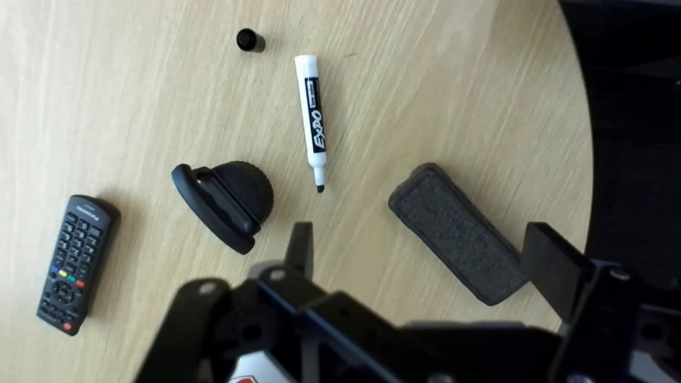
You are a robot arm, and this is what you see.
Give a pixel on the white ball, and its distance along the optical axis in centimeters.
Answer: no white ball visible
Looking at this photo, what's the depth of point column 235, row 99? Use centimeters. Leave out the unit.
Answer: 36.1
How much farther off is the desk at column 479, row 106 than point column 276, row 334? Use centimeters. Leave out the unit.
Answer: 20.8
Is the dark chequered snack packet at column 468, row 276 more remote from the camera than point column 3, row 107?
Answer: not visible
